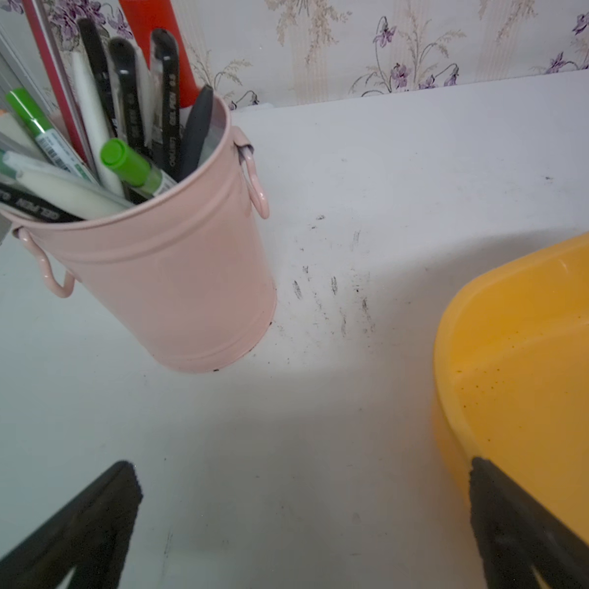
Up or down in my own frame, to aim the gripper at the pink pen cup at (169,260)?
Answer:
up
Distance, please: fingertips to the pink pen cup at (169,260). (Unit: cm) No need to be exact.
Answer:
9
